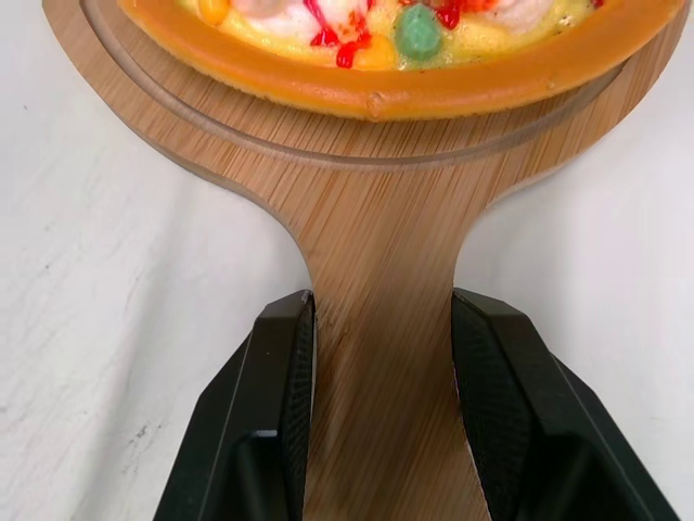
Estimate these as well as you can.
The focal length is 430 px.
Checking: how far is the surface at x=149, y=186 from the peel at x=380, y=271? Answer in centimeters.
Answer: Close to 6.9 cm.
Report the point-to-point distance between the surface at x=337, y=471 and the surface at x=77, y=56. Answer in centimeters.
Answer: Around 12.1 cm, point to point.
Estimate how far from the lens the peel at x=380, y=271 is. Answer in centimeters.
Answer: Its depth is about 9.5 cm.
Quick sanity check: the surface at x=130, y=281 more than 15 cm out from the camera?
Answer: no
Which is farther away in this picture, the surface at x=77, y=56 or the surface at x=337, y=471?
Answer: The surface at x=77, y=56 is further.
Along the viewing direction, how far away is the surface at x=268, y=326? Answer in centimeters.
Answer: Close to 7.3 cm.
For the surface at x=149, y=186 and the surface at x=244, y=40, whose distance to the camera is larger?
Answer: The surface at x=149, y=186 is the farther one.
